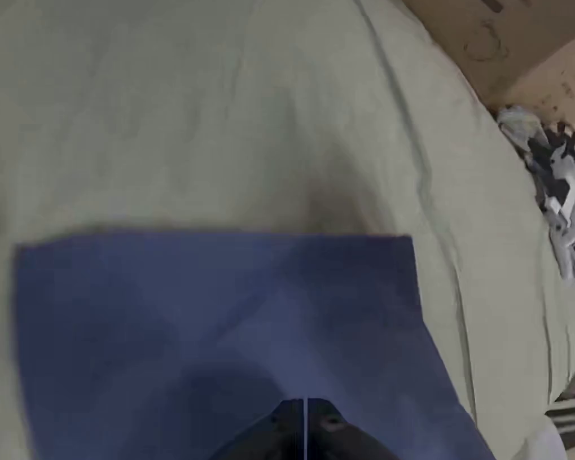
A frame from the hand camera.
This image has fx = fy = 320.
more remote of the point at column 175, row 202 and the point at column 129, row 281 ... the point at column 175, row 202
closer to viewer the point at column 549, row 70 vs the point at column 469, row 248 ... the point at column 469, row 248
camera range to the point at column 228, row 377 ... 140mm
